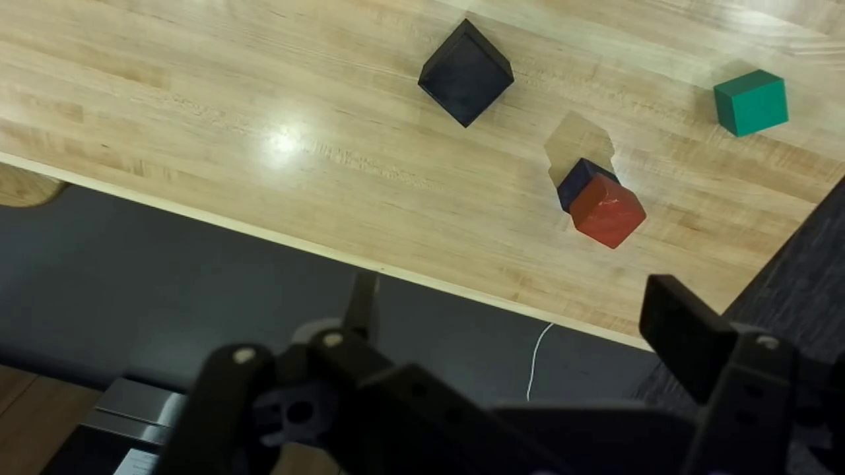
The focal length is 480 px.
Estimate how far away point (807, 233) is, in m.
1.530
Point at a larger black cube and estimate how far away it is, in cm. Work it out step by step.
Location: (467, 74)
Edge pixels: (437, 101), (493, 46)
Span in pixels = √((493 - 437)² + (101 - 46)²) = 78 px
Actual span ≈ 7.3 cm
Depth = focal length × actual span / span in pixels = 480 × 7.3 / 78 = 44.9 cm
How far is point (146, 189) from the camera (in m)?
0.649
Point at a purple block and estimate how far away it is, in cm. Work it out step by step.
Location: (585, 169)
Edge pixels: (559, 194), (603, 168)
Span in pixels = √((603 - 559)² + (194 - 168)²) = 51 px
Actual span ≈ 5.6 cm
Depth = focal length × actual span / span in pixels = 480 × 5.6 / 51 = 52.7 cm
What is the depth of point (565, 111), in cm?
53.5
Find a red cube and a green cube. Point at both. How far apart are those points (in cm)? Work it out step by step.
Red cube: at (608, 213), depth ≈ 48.5 cm
Green cube: at (752, 94), depth ≈ 46.3 cm
Gap across the image ≈ 17.1 cm
Depth gap = 48.5 - 46.3 = 2.2 cm
Distance = √(gap across the image² + depth gap²) = √(17.1² + 2.2²) = 17.2 cm
